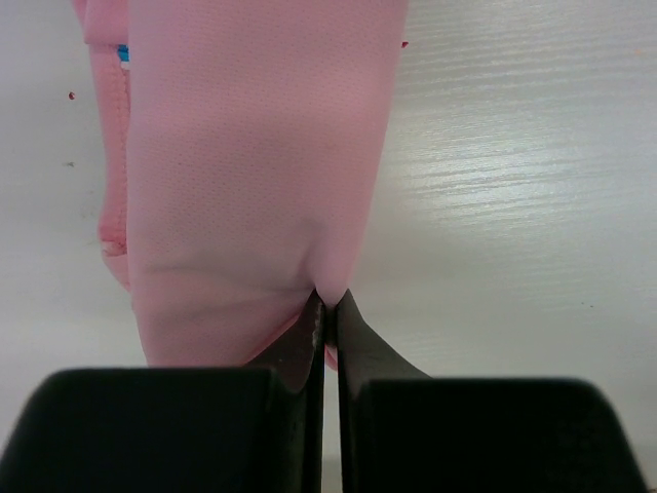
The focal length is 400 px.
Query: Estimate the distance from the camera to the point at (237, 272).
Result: 146 mm
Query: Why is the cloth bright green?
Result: It isn't green; the cloth is pink.
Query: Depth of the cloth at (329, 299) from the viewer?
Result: 138 mm
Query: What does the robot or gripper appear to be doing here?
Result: It seems to be pinching a piece of cloth, perhaps to fold or move it.
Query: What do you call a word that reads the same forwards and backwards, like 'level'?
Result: It's called a palindrome.
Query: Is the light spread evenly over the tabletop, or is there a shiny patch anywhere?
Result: It isn't quite even, as there's a shiny glare on the surface to the right of the cloth.
